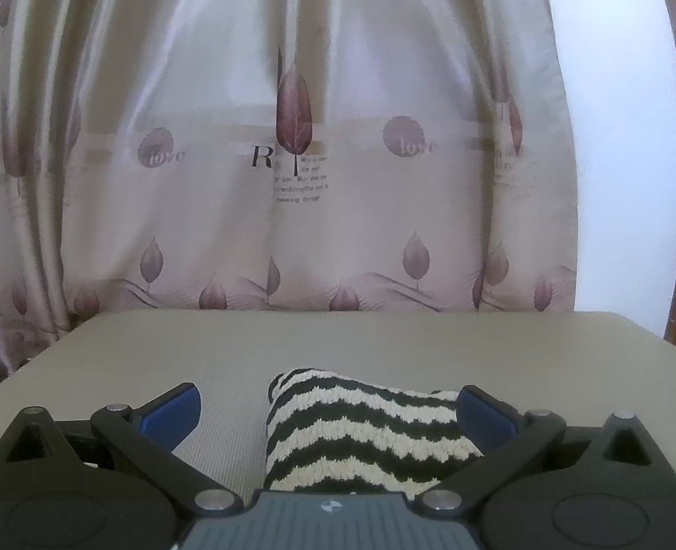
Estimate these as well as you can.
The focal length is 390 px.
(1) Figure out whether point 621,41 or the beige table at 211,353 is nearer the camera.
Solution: beige table at 211,353
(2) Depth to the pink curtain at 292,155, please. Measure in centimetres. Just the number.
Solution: 62.3
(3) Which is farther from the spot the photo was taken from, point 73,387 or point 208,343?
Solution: point 208,343
